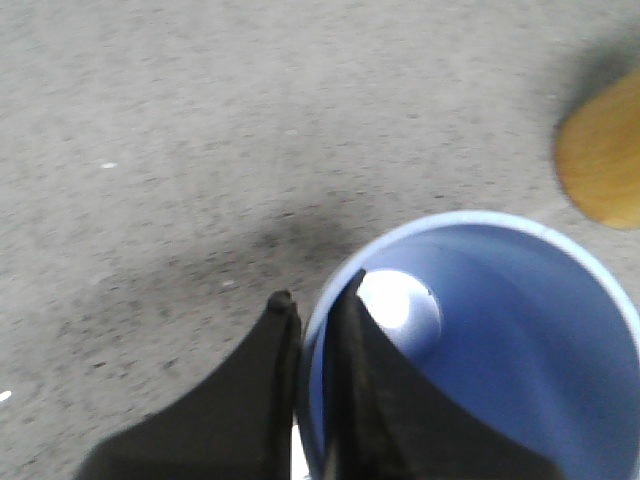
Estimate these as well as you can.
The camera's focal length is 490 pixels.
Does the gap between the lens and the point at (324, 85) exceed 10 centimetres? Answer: Yep
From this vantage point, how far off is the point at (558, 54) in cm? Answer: About 30.9 centimetres
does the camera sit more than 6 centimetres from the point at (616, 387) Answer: Yep
